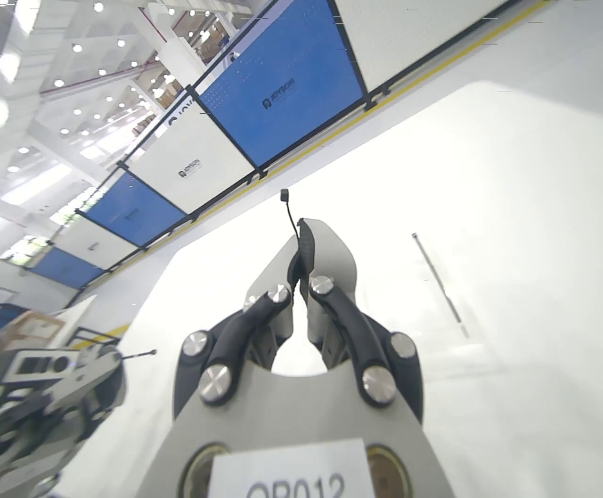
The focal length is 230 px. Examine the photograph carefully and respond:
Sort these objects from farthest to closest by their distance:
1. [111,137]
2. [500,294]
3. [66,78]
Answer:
[111,137]
[66,78]
[500,294]

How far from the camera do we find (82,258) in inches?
135.37

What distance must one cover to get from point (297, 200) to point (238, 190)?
2386mm

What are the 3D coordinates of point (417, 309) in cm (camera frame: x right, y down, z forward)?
(11.6, 7.6, 22.1)

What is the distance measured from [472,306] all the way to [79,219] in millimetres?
4328

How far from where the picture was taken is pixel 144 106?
19.489ft

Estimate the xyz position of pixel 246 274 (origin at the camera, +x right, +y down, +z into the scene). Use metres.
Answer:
(-0.123, 0.078, 0.441)

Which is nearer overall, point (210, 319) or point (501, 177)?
point (501, 177)

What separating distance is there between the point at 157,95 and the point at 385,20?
7012 millimetres

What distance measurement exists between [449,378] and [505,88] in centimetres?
44.6

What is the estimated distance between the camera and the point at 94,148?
5.538m

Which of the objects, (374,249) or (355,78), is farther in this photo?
(355,78)

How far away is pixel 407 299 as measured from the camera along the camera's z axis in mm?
234

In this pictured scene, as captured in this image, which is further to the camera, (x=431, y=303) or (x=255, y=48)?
(x=255, y=48)

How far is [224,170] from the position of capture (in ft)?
8.646

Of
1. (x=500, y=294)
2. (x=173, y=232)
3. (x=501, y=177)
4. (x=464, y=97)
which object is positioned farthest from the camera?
(x=173, y=232)

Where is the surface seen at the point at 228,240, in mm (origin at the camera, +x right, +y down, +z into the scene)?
(-217, 8, 593)

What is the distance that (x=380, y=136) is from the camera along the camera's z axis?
475 mm

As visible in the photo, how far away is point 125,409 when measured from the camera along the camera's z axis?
0.396 m

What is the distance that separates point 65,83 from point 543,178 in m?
8.188

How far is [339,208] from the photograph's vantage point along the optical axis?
0.403 metres

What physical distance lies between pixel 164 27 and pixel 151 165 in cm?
543.3

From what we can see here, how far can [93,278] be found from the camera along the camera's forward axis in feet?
12.315
